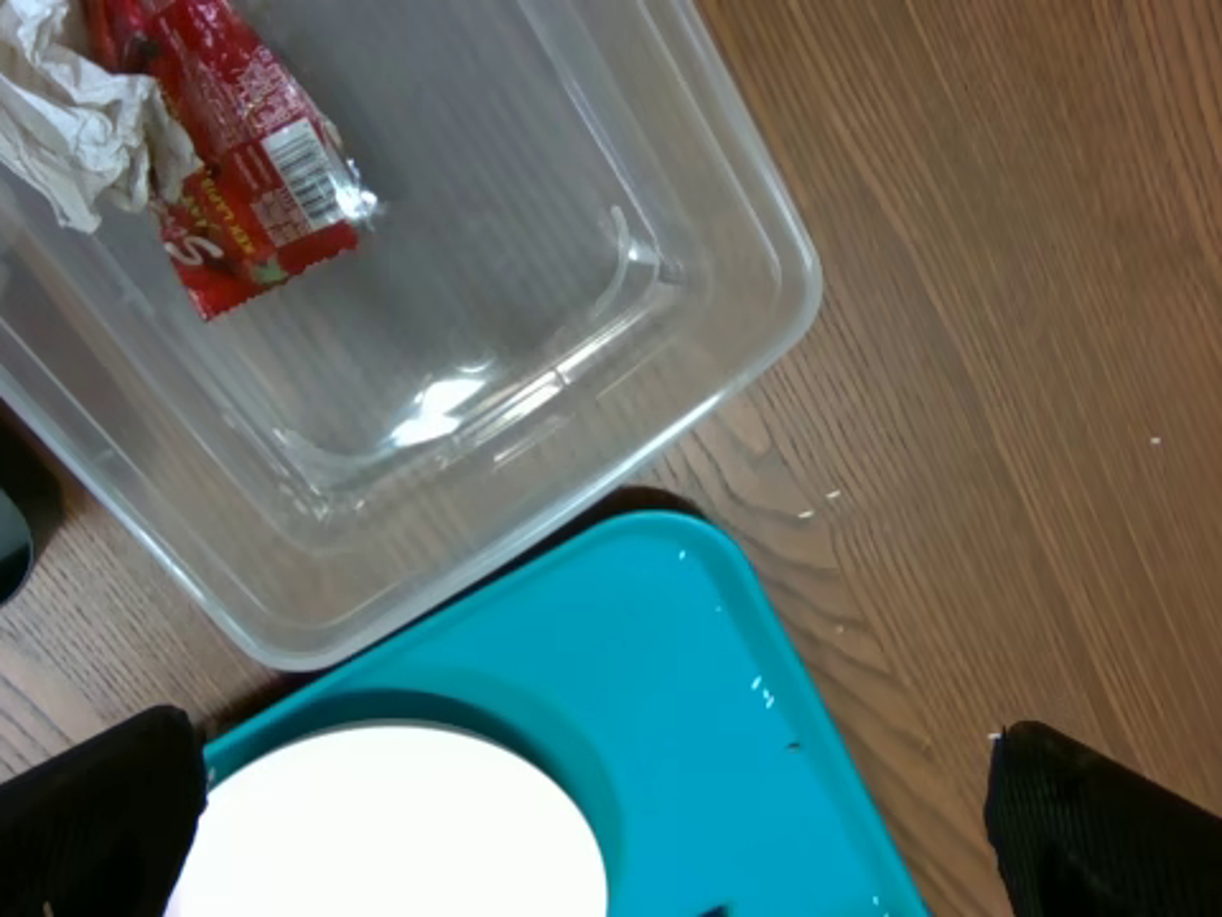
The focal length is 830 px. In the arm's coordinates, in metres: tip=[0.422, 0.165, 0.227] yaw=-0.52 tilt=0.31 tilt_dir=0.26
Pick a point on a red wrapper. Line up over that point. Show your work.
Red wrapper: pixel (271, 205)
Spot straight below the gripper: (464, 405)
Gap right in the picture: about -0.060 m
Gap up in the picture: about 0.071 m
Picture right, in the arm's axes = (cos(yaw), sin(yaw)) = (cos(-0.52), sin(-0.52)) = (0.868, -0.497)
Picture up, in the arm's axes = (-sin(yaw), cos(yaw)) = (0.497, 0.868)
Move = gap right * picture right + gap up * picture up = -0.060 * (0.868, -0.497) + 0.071 * (0.497, 0.868) = (-0.017, 0.091) m
Goal = tip + move = (0.422, 0.165) + (-0.017, 0.091) = (0.405, 0.256) m
Distance to move = sqrt((-0.017)^2 + 0.091^2) = 0.093 m
Already lined up (within 0.02 m)? 0.093 >= 0.02, so no
